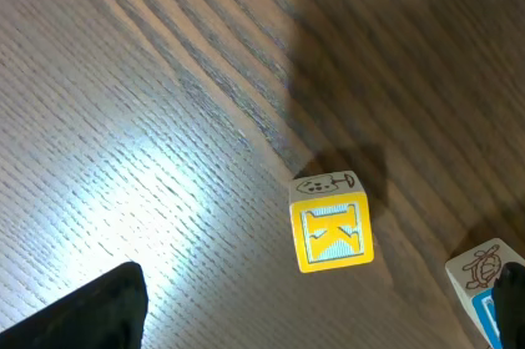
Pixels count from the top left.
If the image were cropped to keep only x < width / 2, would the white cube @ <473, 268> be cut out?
Yes.
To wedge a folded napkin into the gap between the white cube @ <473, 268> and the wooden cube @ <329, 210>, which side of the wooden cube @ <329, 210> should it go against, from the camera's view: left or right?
Right.
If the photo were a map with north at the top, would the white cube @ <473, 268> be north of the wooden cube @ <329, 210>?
No.
